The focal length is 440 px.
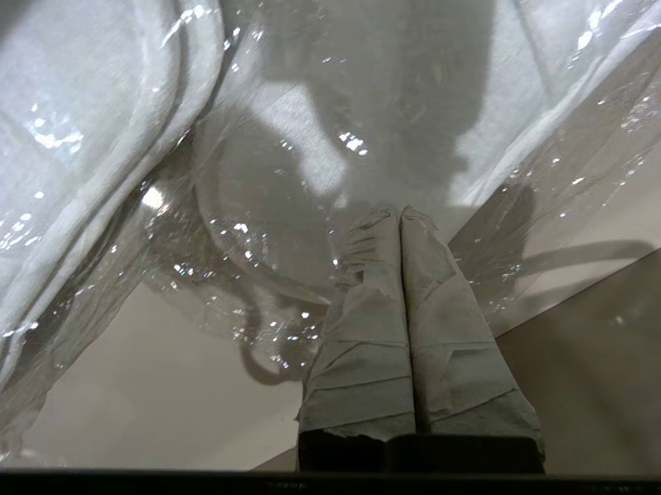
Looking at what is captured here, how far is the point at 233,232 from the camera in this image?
0.162 m

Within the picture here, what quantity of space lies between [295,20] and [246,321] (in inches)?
4.50

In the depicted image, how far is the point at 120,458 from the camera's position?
0.249 metres

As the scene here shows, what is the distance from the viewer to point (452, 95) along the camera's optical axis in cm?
13.5

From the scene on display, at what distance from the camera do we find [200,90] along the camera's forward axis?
128 mm

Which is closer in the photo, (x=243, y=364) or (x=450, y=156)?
(x=450, y=156)

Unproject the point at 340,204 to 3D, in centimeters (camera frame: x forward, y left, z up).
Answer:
(15.2, -0.4, 1.5)

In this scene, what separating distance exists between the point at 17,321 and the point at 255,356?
8.7 cm

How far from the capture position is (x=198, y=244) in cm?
16.7

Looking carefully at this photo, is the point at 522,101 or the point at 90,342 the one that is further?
the point at 90,342

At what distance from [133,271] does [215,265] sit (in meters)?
0.031

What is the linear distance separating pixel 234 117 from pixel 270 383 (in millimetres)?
125

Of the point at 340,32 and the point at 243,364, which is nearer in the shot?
the point at 340,32

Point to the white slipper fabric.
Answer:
[18, 192]

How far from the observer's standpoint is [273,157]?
0.148 meters

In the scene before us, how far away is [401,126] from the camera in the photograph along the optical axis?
14.0 cm

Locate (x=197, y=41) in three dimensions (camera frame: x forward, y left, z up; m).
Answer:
(0.121, 0.035, 0.055)

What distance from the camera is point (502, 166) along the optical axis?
14.4 centimetres
